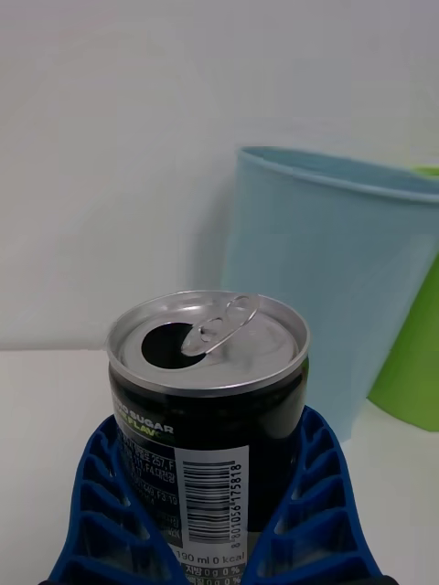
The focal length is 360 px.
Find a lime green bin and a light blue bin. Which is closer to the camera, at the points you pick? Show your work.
Lime green bin: at (409, 382), depth ≈ 34.0 cm
Light blue bin: at (356, 254), depth ≈ 21.3 cm
Depths: 21.3 < 34.0
Answer: light blue bin
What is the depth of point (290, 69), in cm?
30.0
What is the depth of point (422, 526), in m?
0.258
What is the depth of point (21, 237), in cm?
32.1
